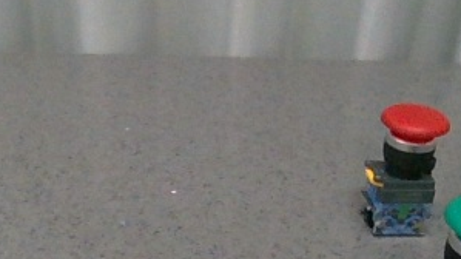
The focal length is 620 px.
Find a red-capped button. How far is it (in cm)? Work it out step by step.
Position in the image: (412, 122)
Edges: (384, 124), (449, 124)
Size in pixels = 449 - 384 = 65 px
Actual size ≈ 3.6 cm
Distance = focal length × actual size / size in pixels = 620 × 3.6 / 65 = 34.3 cm
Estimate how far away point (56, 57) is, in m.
0.666
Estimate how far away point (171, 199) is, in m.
0.416
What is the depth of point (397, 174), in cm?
36.5
